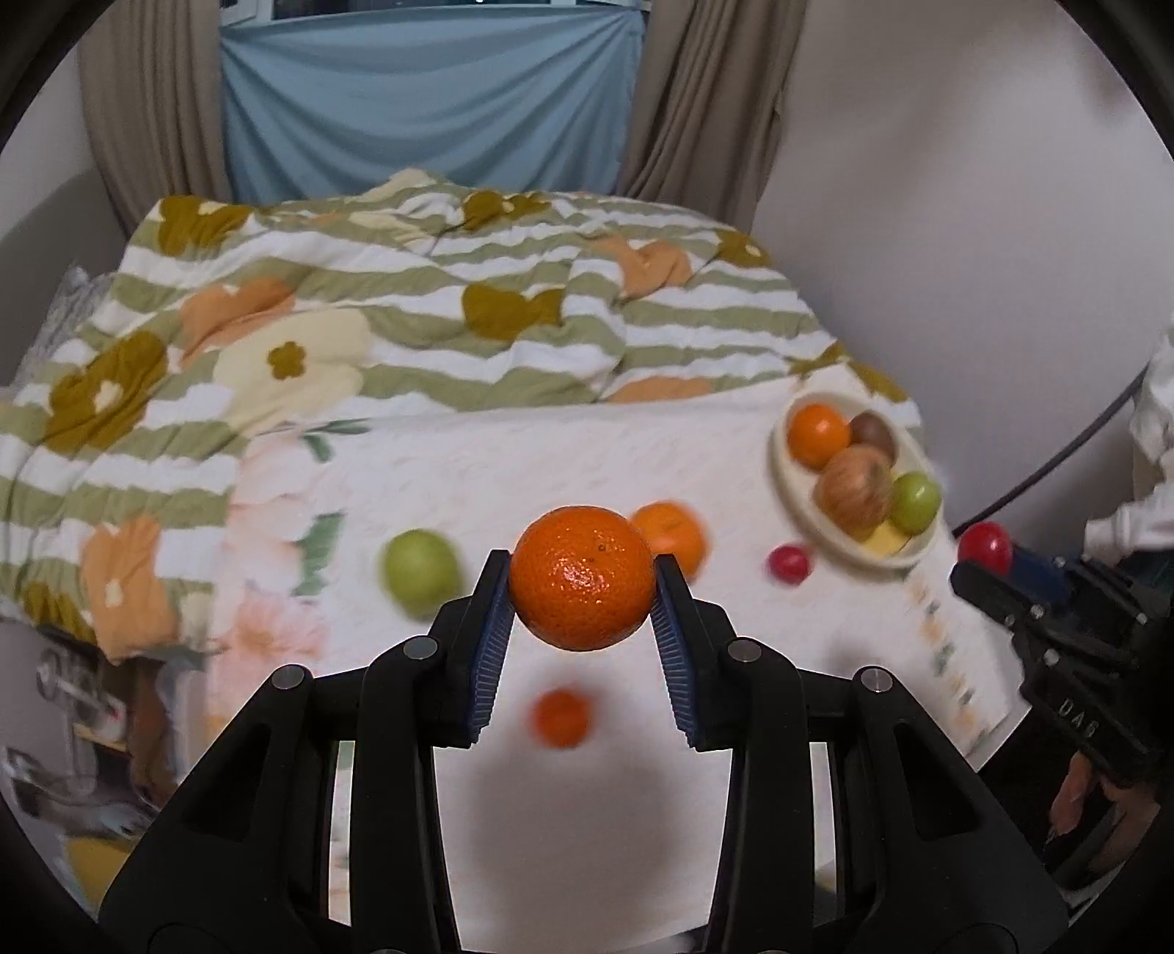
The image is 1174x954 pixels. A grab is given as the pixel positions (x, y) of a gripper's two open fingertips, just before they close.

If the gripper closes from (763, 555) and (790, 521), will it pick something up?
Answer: No

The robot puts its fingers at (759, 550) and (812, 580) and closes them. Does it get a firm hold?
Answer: Yes

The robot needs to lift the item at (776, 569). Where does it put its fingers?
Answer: [[770, 540], [801, 598]]

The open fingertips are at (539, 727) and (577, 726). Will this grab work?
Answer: No

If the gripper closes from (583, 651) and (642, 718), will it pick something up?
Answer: No

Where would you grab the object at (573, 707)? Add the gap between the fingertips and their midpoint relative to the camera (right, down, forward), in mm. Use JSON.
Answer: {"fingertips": [[532, 682], [586, 757]], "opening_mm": 57, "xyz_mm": [-15, 158, 230]}

